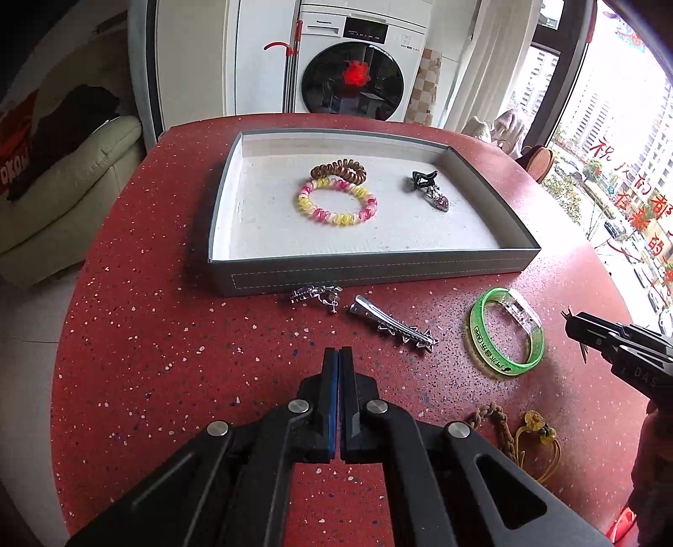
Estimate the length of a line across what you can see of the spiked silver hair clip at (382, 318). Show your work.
True size ≈ 6.1 cm
Edges: (352, 303), (434, 346)
Size in pixels = sqrt((434 - 352)^2 + (346 - 303)^2) = 93 px
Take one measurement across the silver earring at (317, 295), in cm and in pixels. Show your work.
True size ≈ 3.1 cm
Edges: (293, 290), (339, 301)
Size in pixels = sqrt((339 - 293)^2 + (301 - 290)^2) = 47 px
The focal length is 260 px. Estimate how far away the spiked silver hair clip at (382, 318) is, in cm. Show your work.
Distance from the camera = focal length * true size / size in pixels = 260 * 6.1 / 93 = 17.1 cm
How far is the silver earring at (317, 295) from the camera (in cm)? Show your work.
Distance from the camera = focal length * true size / size in pixels = 260 * 3.1 / 47 = 17.1 cm
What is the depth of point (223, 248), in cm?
17.7
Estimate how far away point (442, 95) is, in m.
1.11
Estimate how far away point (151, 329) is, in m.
0.14
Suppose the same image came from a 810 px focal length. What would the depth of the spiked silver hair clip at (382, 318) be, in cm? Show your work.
Distance from the camera = focal length * true size / size in pixels = 810 * 6.1 / 93 = 53.1 cm
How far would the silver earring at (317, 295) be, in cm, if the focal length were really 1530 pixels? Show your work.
Distance from the camera = focal length * true size / size in pixels = 1530 * 3.1 / 47 = 100.9 cm
